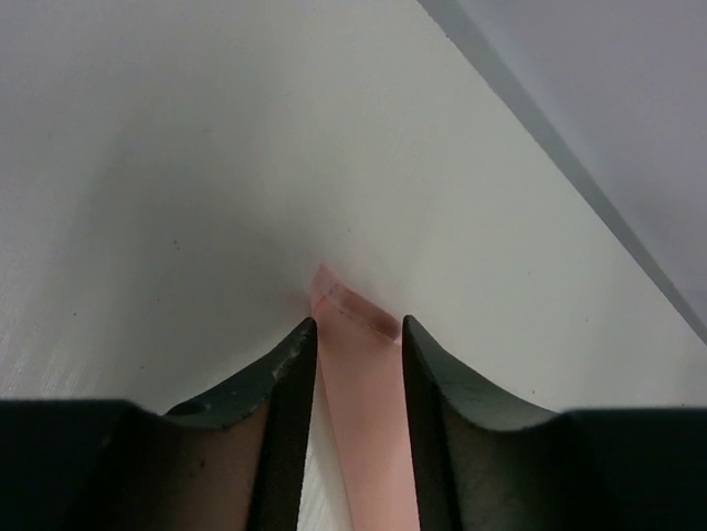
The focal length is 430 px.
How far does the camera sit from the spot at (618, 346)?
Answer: ~13.0 in.
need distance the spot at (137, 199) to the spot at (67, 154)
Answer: ~0.8 in.
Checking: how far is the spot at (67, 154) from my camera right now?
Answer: ~4.3 in.
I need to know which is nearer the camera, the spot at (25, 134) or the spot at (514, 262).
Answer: The spot at (25, 134).
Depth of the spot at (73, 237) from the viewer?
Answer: ~4.4 in.
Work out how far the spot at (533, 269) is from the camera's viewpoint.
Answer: ~9.7 in.
